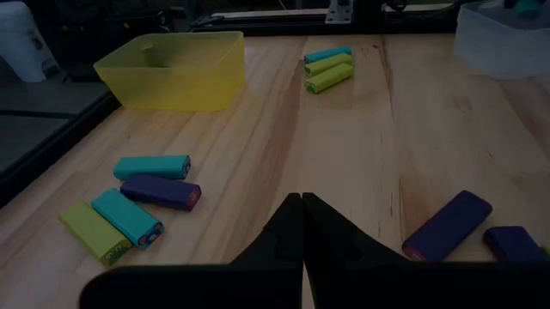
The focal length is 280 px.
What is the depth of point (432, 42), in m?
0.472
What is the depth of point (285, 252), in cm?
6.1
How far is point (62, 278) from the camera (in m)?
0.218
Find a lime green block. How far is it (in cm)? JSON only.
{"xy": [315, 68], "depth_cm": 41.4}
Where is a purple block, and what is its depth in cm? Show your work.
Position in the image: (173, 193)
Edges: (157, 204), (163, 179)
Apparent size = sqrt((163 - 157)^2 + (204 - 179)^2) = 26 px
True size: about 2.5 cm
Distance = focal length * true size / apparent size = 280 * 2.5 / 26 = 26.9 cm
